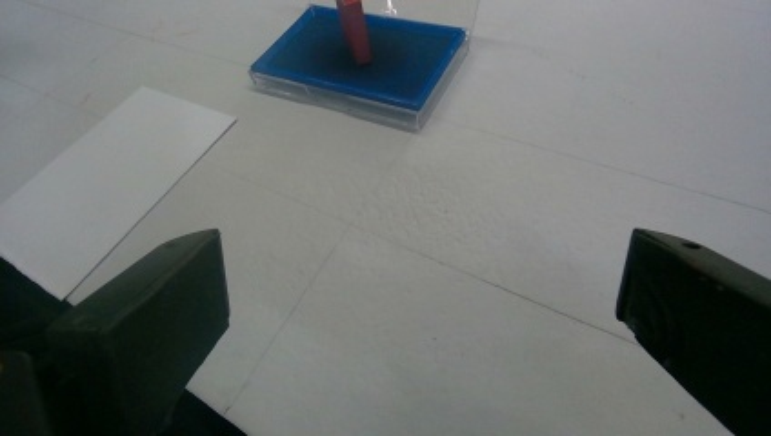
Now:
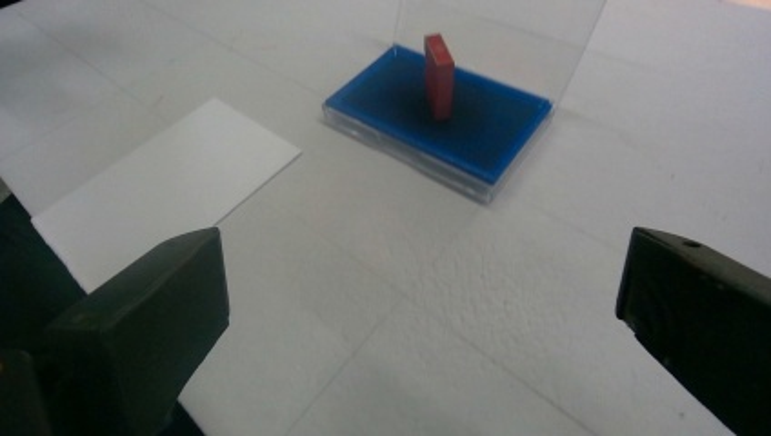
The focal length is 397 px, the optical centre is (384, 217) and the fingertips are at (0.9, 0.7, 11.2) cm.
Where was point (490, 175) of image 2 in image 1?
[415, 103]
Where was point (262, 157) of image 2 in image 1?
[198, 131]
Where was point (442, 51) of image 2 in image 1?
[354, 2]
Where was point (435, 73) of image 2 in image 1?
[350, 23]
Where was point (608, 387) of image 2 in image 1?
[546, 263]
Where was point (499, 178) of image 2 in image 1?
[424, 104]
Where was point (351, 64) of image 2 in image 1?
[272, 31]
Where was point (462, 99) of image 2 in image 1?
[382, 41]
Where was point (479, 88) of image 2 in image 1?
[395, 29]
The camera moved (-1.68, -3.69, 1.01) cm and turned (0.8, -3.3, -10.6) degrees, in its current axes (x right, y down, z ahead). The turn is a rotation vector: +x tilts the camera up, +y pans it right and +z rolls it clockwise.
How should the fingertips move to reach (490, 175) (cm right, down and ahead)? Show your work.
In image 1: (415, 103)
Lens distortion: small
Without the rotation = (415, 103) rotated by (-0.8, 3.3, 10.6) degrees = (458, 118)
Disparity in y = 118 - 175 = -57 px
Pixels from centre = 118 - 217 = -99 px
Depth = (focal length × move down - pixels from centre × move ahead) / disparity = (397 × (-3.69) - (-99) × 1.01) / (-57) = (-1464.93 - (-99.99)) / (-57) = -1364.94 / (-57) = 23.9 cm
Right of the camera = (x - centre x) × depth / focal length = (490 - 384) × 23.9 / 397 = 6.4 cm
Down from the camera = (y - centre y) × depth / focal length = (175 - 217) × 23.9 / 397 = -2.5 cm
Offset = (right, down, depth) - fingertips = (6.4, -2.5, 23.9) - (0.9, 0.7, 11.2) = (5.5, -3.2, 12.7) cm
Would closing now pinch that exact spot? no
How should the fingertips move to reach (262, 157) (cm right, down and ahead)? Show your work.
In image 1: (198, 131)
Lens distortion: small
Without the rotation = (198, 131) rotated by (-0.8, 3.3, 10.6) degrees = (243, 109)
Disparity in y = 109 - 157 = -48 px
Pixels from centre = 109 - 217 = -108 px
Depth = (focal length × move down - pixels from centre × move ahead) / disparity = (397 × (-3.69) - (-108) × 1.01) / (-48) = (-1464.93 - (-109.08)) / (-48) = -1355.85 / (-48) = 28.2 cm
Right of the camera = (x - centre x) × depth / focal length = (262 - 384) × 28.2 / 397 = -8.7 cm
Down from the camera = (y - centre y) × depth / focal length = (157 - 217) × 28.2 / 397 = -4.3 cm
Offset = (right, down, depth) - fingertips = (-8.7, -4.3, 28.2) - (0.9, 0.7, 11.2) = (-9.6, -5.0, 17.0) cm
Would closing now pinch that exact spot? no
